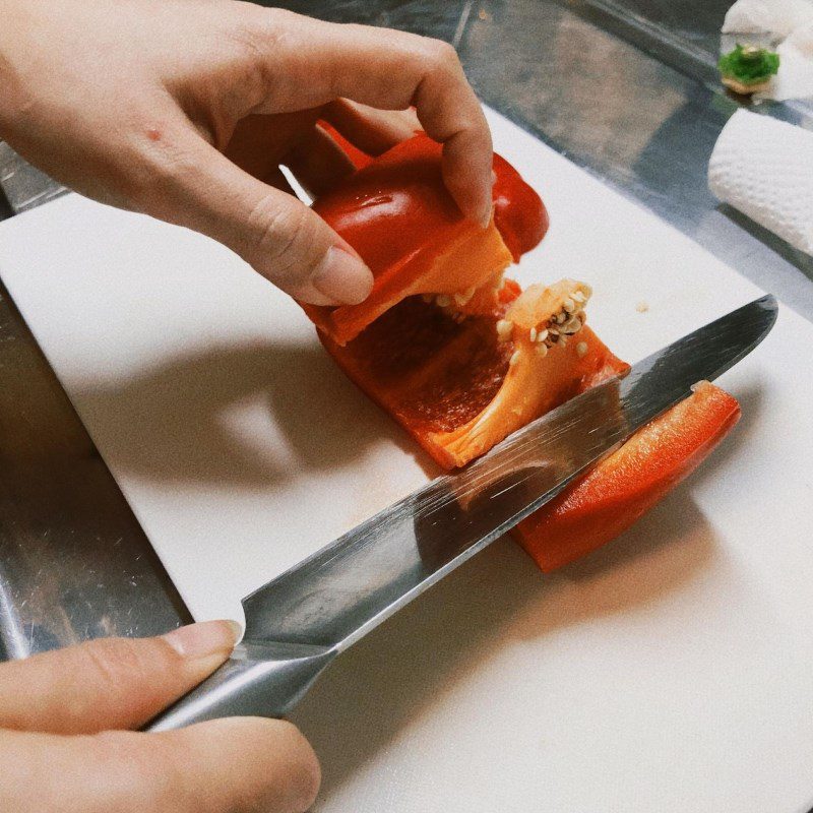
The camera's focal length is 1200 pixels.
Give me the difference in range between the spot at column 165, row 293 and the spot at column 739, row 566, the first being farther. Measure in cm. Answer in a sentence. The spot at column 165, row 293 is 6.7cm farther back.
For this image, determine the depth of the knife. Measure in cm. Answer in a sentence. I'd say 34.8cm.
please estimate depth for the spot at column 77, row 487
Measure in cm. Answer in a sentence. It's about 39.9cm away.
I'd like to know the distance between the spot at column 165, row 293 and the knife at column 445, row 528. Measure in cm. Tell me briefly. Just about 15.0cm.
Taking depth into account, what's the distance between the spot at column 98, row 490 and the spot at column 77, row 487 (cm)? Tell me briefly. Roughly 0.7cm in a straight line.
